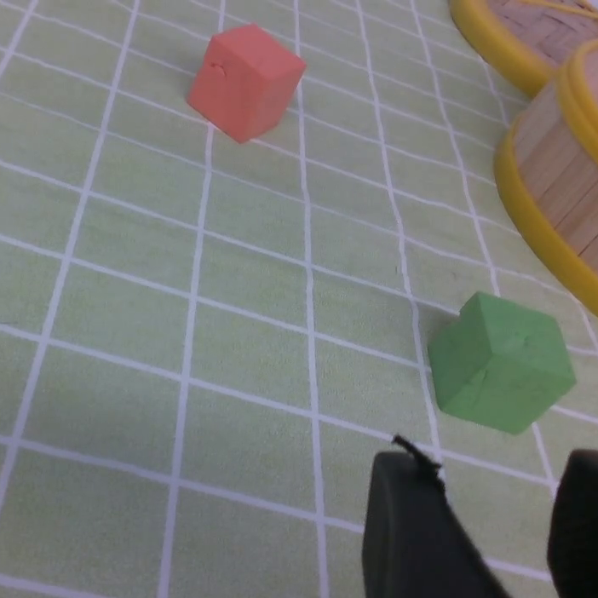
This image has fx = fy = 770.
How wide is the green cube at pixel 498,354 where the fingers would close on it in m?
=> 0.053 meters
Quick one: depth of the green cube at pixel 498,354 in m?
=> 0.270 meters
